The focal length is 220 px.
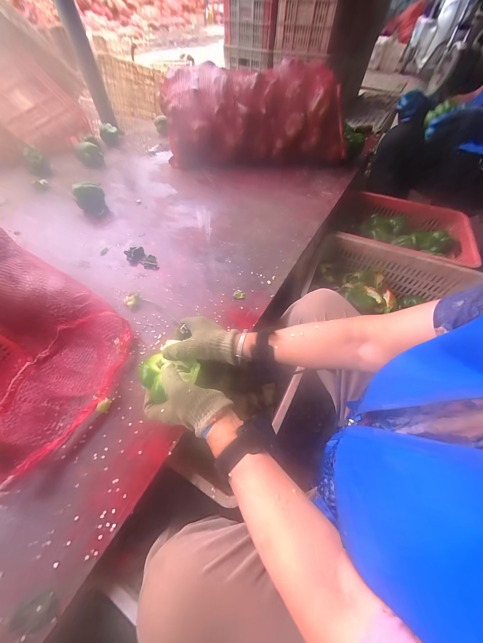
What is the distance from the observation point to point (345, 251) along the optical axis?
0.776 meters

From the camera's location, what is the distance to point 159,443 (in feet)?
1.139

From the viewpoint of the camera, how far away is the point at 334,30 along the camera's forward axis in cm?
92.2

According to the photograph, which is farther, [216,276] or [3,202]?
[3,202]

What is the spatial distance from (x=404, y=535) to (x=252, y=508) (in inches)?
5.24

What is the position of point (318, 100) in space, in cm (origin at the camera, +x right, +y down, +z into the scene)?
(23.5, -67.8, 66.2)

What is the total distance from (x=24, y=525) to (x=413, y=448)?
475 millimetres

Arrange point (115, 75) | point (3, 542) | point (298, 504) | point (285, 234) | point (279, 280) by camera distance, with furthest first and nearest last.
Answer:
point (115, 75), point (285, 234), point (279, 280), point (3, 542), point (298, 504)

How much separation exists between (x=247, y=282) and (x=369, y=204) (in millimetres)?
698

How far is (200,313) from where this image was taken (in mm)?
483

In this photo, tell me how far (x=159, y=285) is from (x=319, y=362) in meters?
0.407

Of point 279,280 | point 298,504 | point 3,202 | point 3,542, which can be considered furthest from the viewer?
point 3,202

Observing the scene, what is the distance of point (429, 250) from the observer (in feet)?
2.631

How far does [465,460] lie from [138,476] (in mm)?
378

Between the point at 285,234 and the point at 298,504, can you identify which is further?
the point at 285,234

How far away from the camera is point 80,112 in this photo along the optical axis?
3.035 ft

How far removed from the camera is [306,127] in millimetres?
712

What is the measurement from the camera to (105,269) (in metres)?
0.557

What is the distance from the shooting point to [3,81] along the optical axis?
82.6 cm

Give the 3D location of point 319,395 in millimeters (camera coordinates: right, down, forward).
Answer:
(255, 245, 712)

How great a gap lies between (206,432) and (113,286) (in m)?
0.426

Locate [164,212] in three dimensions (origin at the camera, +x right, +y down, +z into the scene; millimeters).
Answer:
(-247, -348, 692)

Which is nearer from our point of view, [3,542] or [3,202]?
[3,542]
